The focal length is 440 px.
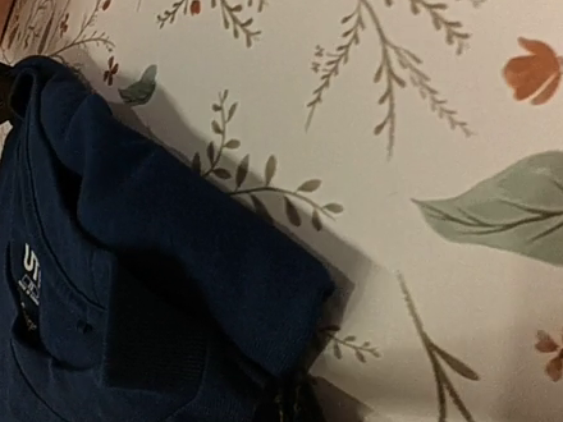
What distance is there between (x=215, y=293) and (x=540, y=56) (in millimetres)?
89

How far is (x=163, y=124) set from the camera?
137mm

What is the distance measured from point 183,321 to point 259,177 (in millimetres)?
44

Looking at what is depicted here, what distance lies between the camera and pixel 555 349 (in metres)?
0.063

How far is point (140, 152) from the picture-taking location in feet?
0.420

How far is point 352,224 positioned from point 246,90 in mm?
47

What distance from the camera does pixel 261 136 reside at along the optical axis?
0.355 ft

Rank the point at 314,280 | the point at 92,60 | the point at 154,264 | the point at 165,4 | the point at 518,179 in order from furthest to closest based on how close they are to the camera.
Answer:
the point at 92,60
the point at 165,4
the point at 154,264
the point at 314,280
the point at 518,179

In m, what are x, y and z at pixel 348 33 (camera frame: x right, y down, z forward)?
(0.015, -0.039, 0.091)

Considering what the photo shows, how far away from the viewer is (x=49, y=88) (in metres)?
0.167

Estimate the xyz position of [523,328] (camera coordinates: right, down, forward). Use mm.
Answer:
(43, 21, 67)

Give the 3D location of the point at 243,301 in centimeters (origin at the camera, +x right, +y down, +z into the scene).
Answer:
(-0.9, 2.2, 10.3)

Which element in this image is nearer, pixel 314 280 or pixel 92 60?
pixel 314 280

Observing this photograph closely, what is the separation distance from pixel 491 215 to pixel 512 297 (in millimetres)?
15

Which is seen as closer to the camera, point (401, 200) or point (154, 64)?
point (401, 200)

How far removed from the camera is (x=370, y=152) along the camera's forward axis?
8.8 cm

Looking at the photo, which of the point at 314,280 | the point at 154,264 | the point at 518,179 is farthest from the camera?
the point at 154,264

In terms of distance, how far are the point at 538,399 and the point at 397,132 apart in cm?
5.9

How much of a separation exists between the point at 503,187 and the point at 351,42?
0.150ft

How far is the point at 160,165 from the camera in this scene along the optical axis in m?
0.123

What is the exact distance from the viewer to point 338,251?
0.094m

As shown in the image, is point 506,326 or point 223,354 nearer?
point 506,326

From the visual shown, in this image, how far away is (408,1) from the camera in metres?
0.081
